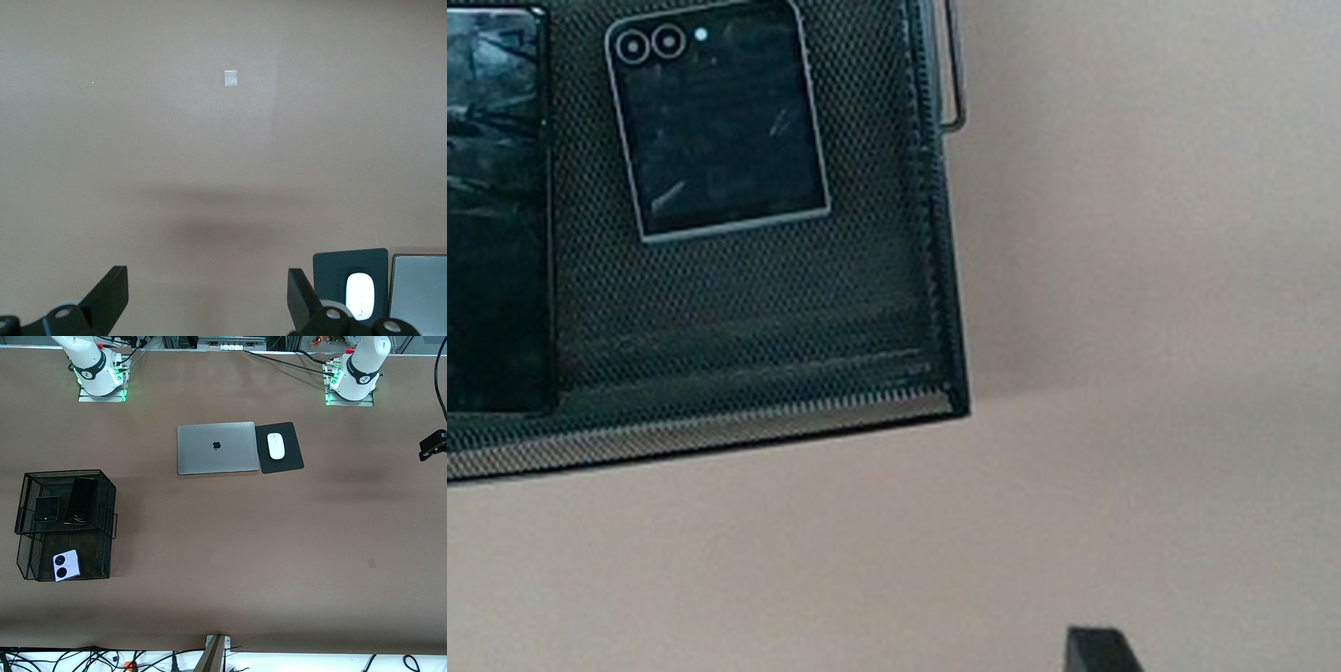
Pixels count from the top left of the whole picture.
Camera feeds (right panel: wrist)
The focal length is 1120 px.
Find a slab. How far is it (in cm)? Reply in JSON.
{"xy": [457, 206], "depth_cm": 41.9}
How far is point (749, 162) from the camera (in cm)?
42.6
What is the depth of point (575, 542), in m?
0.59
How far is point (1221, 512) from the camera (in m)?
0.59
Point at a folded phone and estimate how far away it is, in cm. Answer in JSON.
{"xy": [720, 119], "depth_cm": 42.2}
